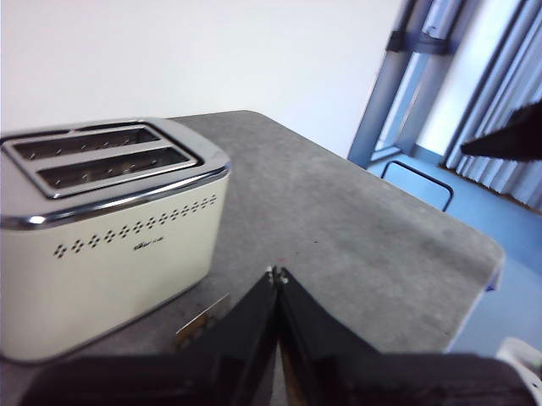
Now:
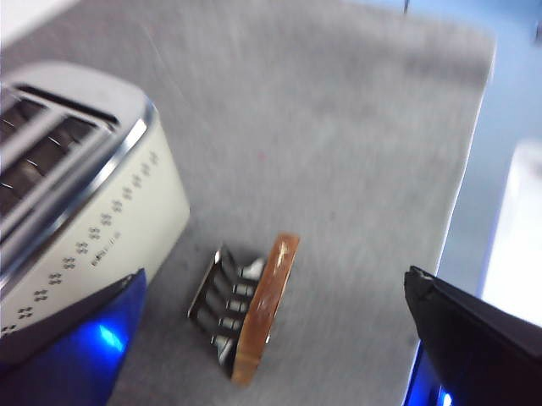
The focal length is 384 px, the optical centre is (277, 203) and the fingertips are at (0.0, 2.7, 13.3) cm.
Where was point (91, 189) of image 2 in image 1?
[164, 189]
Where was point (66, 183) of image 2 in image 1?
[146, 181]
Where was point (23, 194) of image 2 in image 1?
[113, 175]
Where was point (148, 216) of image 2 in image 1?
[184, 243]
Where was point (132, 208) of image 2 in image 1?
[180, 225]
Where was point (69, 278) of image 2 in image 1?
[115, 244]
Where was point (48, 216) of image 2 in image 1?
[125, 193]
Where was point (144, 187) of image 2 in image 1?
[195, 215]
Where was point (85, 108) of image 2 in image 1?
[184, 148]
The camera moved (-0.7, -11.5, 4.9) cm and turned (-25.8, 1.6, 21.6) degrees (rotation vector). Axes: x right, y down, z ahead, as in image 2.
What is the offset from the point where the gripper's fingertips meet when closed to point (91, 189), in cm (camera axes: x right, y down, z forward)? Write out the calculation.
Match in image 1: (164, 189)
Lens distortion: small
With the camera's turn undone = (164, 189) rotated by (25.8, -1.6, -21.6) degrees = (109, 57)
Shift in y = 57 - 189 = -132 px
Pixels from centre = 57 - 203 = -146 px
Depth = (focal length * move down - pixels from centre * move ahead) / shift = (384 * (-11.5) - (-146) * 4.9) / (-132) = (-4416 - (-715.4)) / (-132) = -3700.6 / (-132) = 28.0 cm
Right of the camera = (x - centre x) * depth / focal length = (91 - 277) * 28.0 / 384 = -13.6 cm
Down from the camera = (y - centre y) * depth / focal length = (189 - 203) * 28.0 / 384 = -1.0 cm
Offset = (right, down, depth) - fingertips = (-13.6, -1.0, 28.0) - (0.0, 2.7, 13.3) = (-13.6, -3.7, 14.7) cm
Between the fingers? no
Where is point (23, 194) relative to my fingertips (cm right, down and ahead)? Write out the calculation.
Match in image 1: (113, 175)
Lens distortion: small
With the camera's turn undone = (113, 175) rotated by (25.8, -1.6, -21.6) degrees = (49, 63)
Shift in y = 63 - 194 = -131 px
Pixels from centre = 63 - 203 = -140 px
Depth = (focal length * move down - pixels from centre * move ahead) / shift = (384 * (-11.5) - (-140) * 4.9) / (-131) = (-4416 - (-686)) / (-131) = -3730 / (-131) = 28.5 cm
Right of the camera ~ -18.7 cm
Down from the camera ~ -0.6 cm
Offset = (right, down, depth) - fingertips = (-18.7, -0.6, 28.5) - (0.0, 2.7, 13.3) = (-18.7, -3.3, 15.2) cm
Between the fingers? no
